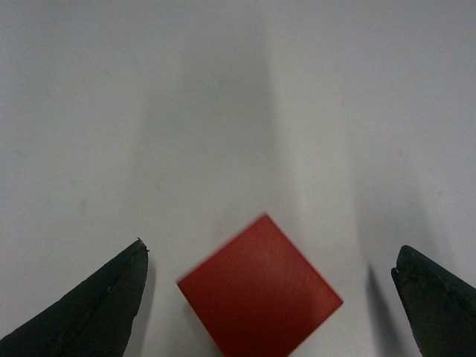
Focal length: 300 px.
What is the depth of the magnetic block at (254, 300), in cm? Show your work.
Actual size ≈ 3.4 cm
Edges: (210, 335), (306, 260)
Size in the image = √((306 − 210)² + (335 − 260)²) = 122 px
Depth = focal length × actual size / size in the image = 300 × 3.4 / 122 = 8.4 cm
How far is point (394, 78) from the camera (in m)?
0.153
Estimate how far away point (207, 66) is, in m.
0.153
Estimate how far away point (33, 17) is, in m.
0.164
